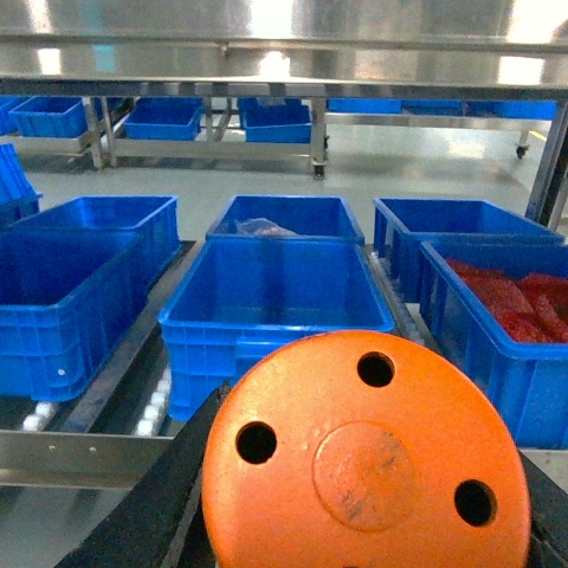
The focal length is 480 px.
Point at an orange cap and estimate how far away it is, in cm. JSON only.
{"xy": [356, 452], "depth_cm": 6.5}
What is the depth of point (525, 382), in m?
0.622
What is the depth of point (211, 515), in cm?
6.5
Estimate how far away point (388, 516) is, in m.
0.063
